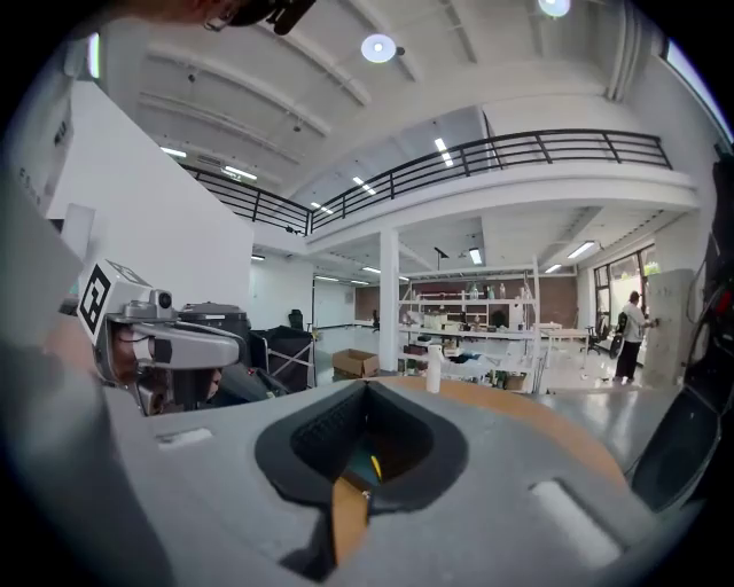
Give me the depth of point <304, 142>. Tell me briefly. About 13.3 ft from the camera.
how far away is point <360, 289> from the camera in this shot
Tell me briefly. 21.0 ft from the camera.
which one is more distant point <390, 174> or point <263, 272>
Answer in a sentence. That's point <263, 272>.
